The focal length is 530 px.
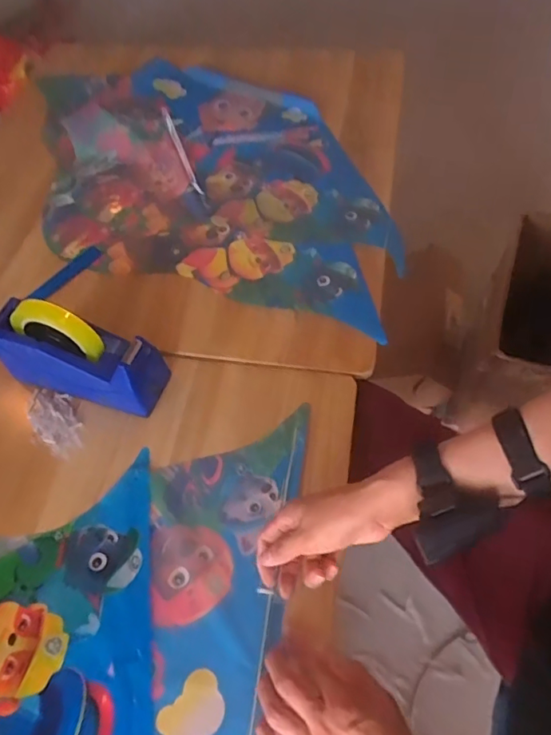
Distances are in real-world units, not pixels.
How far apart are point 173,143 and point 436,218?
0.674m

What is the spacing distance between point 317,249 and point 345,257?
49mm

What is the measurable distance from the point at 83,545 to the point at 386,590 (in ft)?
2.192

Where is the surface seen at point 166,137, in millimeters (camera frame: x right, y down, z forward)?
(-202, -428, 984)

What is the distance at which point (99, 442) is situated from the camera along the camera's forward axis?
663mm

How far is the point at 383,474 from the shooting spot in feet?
1.534

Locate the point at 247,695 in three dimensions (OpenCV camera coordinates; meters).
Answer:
(-0.026, 0.309, 0.499)

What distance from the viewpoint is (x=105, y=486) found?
0.640m

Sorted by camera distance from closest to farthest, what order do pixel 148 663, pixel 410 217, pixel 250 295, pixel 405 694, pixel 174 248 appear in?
pixel 148 663 → pixel 250 295 → pixel 174 248 → pixel 405 694 → pixel 410 217

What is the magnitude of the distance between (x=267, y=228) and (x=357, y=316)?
0.753 feet

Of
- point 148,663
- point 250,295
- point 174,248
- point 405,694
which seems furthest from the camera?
point 405,694

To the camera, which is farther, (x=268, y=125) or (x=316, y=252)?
(x=268, y=125)

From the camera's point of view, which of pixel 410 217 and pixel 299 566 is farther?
pixel 410 217

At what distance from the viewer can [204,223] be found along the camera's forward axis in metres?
0.854

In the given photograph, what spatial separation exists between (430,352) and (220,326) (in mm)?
631

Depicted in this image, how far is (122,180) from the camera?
0.935 meters

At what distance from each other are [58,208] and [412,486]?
751 mm

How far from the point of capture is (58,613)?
1.809 ft

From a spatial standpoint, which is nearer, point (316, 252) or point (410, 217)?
point (316, 252)

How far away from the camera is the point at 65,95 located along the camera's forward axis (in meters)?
1.088

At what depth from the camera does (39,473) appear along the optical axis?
65.0 centimetres

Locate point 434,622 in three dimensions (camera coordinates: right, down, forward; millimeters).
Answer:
(301, 482, 1002)

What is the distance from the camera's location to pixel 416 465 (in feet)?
1.482
